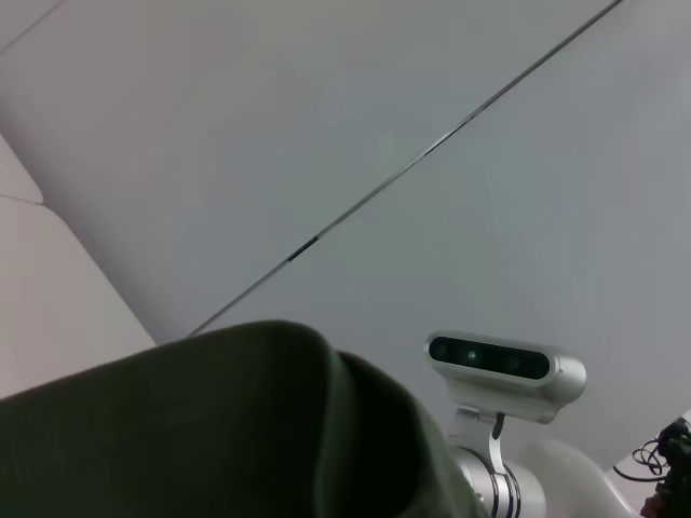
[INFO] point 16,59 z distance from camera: 0.769 m
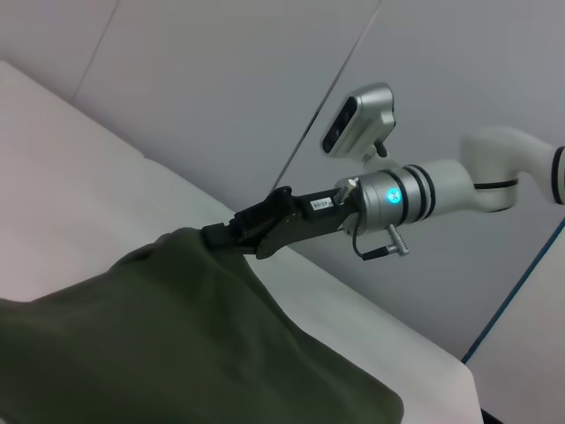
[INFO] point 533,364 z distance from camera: 0.830 m
